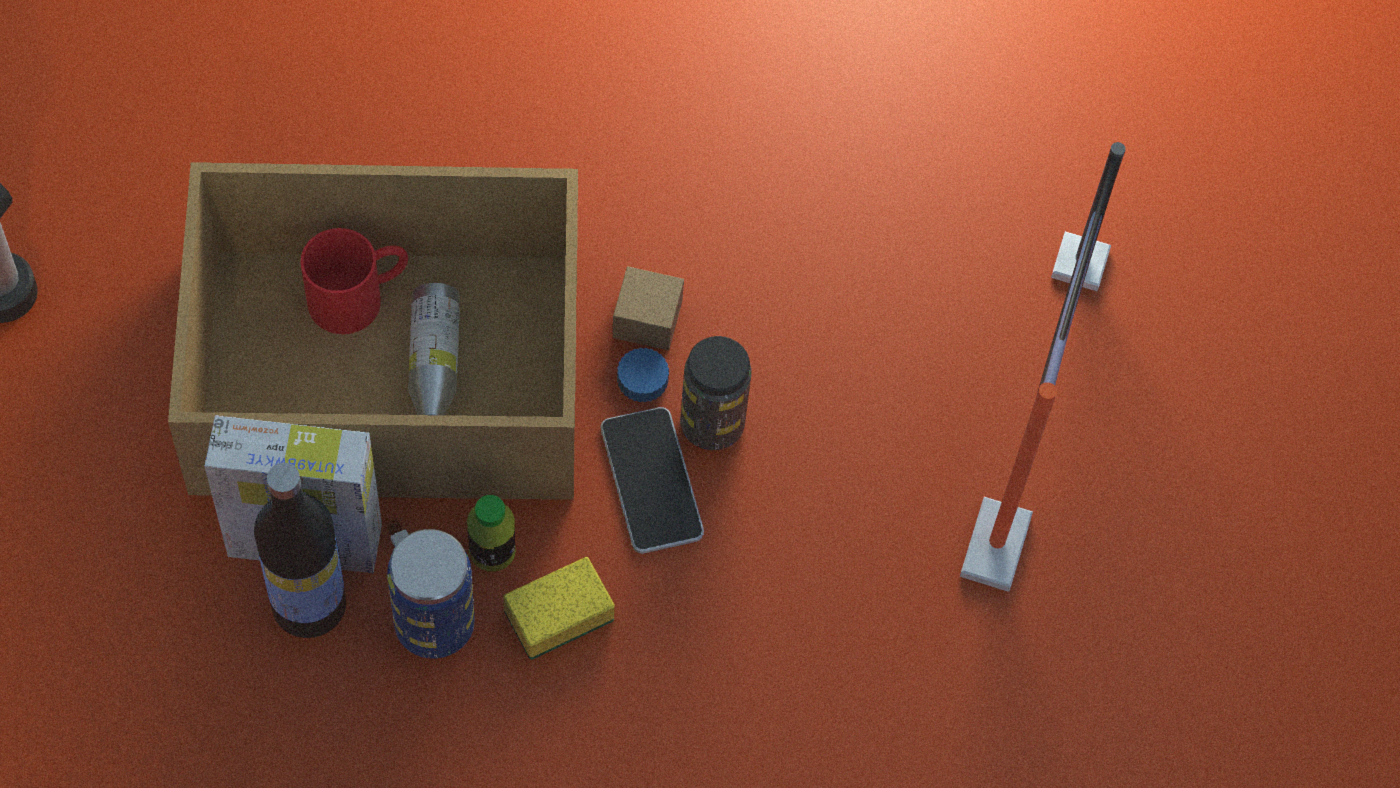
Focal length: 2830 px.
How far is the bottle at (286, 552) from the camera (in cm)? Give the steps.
Actual size ≈ 7.3 cm
Opposite edges: (260, 558), (335, 541)
Size in pixels = sqrt((335 - 260)^2 + (558 - 541)^2) = 77 px
Depth = focal length * actual size / size in pixels = 2830 * 7.3 / 77 = 268.3 cm
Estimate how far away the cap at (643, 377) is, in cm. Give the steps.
Actual size ≈ 6.0 cm
Opposite edges: (643, 348), (643, 401)
Size in pixels = 401 - 348 = 53 px
Depth = focal length * actual size / size in pixels = 2830 * 6.0 / 53 = 320.4 cm
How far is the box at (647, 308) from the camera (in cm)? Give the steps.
Actual size ≈ 7.6 cm
Opposite edges: (640, 343), (655, 273)
Size in pixels = sqrt((655 - 640)^2 + (343 - 273)^2) = 72 px
Depth = focal length * actual size / size in pixels = 2830 * 7.6 / 72 = 298.7 cm
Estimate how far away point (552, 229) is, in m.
3.027
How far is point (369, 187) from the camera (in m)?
2.947
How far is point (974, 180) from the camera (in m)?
3.153
